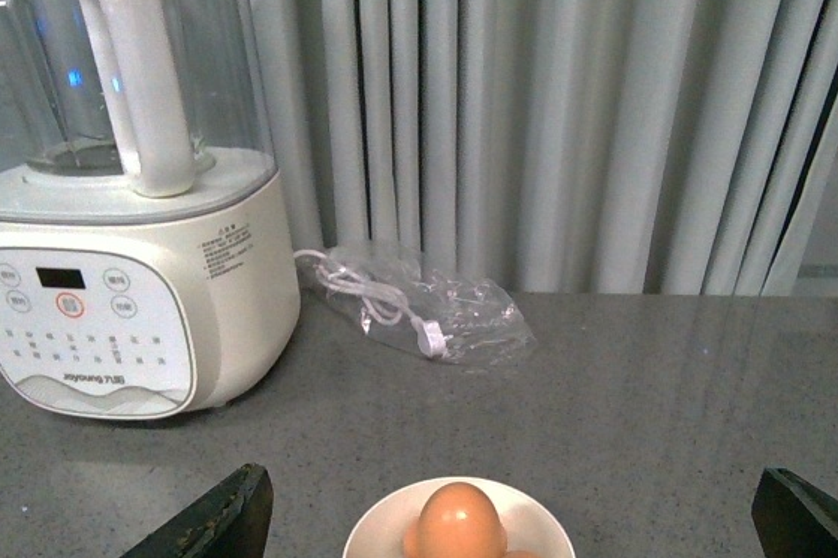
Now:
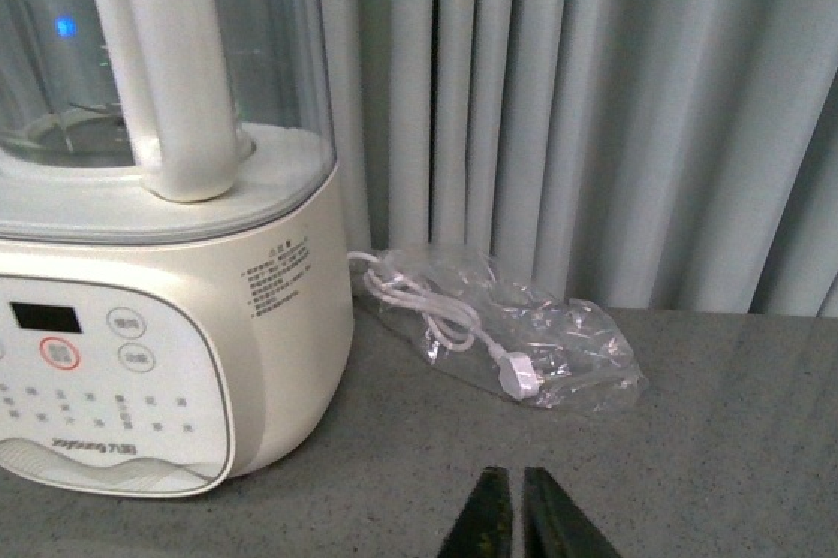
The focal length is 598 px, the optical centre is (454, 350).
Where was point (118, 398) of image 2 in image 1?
[111, 339]
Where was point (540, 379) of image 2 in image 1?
[446, 338]
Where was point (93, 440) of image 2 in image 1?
[93, 373]
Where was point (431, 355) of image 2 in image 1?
[365, 327]
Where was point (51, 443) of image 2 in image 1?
[63, 377]
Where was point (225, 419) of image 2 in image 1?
[188, 352]
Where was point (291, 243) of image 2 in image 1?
[235, 226]
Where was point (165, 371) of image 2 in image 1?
[144, 316]
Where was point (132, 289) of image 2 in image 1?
[120, 255]
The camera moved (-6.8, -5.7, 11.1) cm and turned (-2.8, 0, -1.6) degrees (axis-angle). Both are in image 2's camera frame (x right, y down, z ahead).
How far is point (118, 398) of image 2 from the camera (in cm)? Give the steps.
Same point in image 1: (111, 339)
Lens distortion: small
With the camera's turn undone = (111, 339) rotated by (2.8, 0, 1.6) degrees = (111, 300)
Shift in y = 300 − 398 = -98 px
Pixels from centre = 300 − 350 = -50 px
Depth = (focal length × move down − pixels from centre × move ahead) / shift = (598 × (-5.7) − (-50) × 11.1) / (-98) = (-3408.6 − (-555)) / (-98) = -2853.6 / (-98) = 29.1 cm
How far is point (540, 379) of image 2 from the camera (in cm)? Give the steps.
Same point in image 1: (446, 338)
Lens distortion: small
With the camera's turn undone = (446, 338) rotated by (2.8, 0, 1.6) degrees = (447, 308)
Shift in x = 447 − 540 = -93 px
Pixels from centre = 447 − 454 = -7 px
Depth = (focal length × move right − pixels from centre × move ahead) / shift = (598 × (-6.8) − (-7) × 11.1) / (-93) = (-4066.4 − (-77.7)) / (-93) = -3988.7 / (-93) = 42.9 cm
